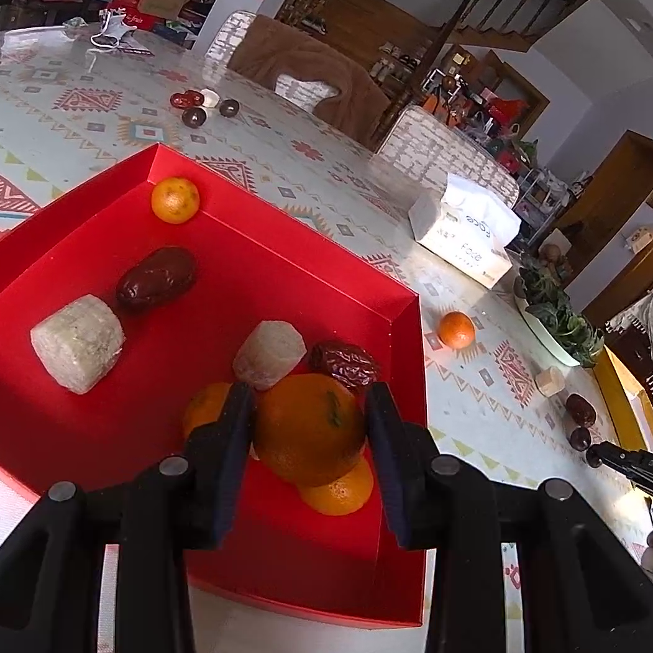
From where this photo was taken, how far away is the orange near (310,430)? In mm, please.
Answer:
I'd say 98 mm.
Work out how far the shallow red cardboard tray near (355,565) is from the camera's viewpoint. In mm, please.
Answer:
147 mm or so.
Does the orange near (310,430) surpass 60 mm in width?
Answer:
No
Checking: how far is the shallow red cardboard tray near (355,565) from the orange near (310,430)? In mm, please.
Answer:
Approximately 106 mm.
